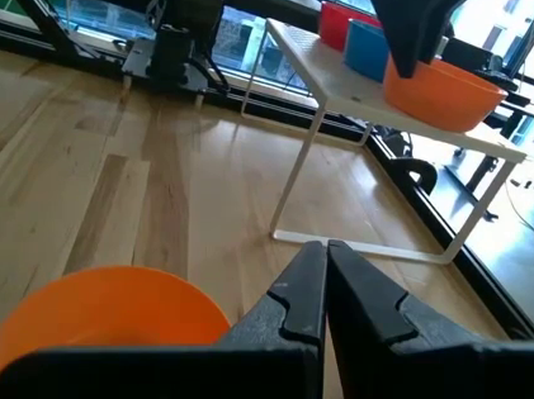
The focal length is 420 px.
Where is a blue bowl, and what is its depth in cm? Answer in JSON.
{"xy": [364, 52], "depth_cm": 46.8}
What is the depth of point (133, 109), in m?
0.552
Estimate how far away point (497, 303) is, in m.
0.433
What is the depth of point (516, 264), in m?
2.323
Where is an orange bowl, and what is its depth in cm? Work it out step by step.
Pixel: (449, 98)
Edges: (386, 71), (486, 114)
Size in pixels = √((486 − 386)² + (114 − 71)²) = 109 px
Actual size ≈ 10.0 cm
Depth = focal length × actual size ÷ size in pixels = 420 × 10.0 ÷ 109 = 38.5 cm
